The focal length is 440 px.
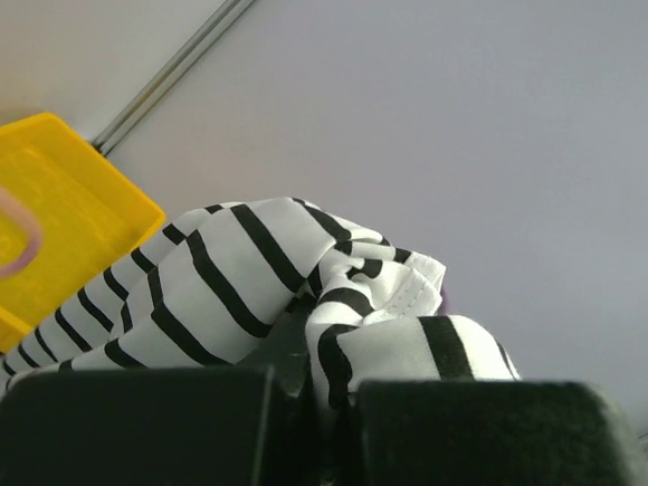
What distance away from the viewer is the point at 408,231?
79.7 cm

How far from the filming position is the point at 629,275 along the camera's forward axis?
72.1 cm

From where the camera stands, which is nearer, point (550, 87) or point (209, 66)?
point (550, 87)

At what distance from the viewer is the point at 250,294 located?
0.464 feet

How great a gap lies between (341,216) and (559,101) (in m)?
0.418

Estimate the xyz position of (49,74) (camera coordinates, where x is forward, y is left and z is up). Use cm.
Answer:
(67.8, 42.4, 26.1)

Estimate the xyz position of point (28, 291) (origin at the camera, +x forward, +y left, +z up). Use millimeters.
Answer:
(557, 375, -61)

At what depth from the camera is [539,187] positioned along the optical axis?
732 millimetres

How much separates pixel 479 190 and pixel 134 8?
2.070 ft

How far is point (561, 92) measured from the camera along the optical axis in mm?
702

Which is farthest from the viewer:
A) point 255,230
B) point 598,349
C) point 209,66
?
point 209,66

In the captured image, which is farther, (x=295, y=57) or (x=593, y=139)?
(x=295, y=57)

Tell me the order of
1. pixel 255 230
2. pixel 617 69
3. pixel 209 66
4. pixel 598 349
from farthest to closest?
pixel 209 66, pixel 598 349, pixel 617 69, pixel 255 230

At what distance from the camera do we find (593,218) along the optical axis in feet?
2.364

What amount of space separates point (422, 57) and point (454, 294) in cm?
42.3

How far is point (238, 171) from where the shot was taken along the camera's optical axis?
858mm

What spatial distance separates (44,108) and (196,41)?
0.287 metres

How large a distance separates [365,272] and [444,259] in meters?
0.704

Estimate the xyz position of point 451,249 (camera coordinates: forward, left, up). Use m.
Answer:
(0.783, -0.232, -0.012)

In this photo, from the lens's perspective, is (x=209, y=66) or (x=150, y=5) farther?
(x=209, y=66)

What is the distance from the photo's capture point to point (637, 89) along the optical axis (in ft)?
2.218

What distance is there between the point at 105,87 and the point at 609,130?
869mm

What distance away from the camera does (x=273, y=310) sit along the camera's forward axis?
0.462 ft
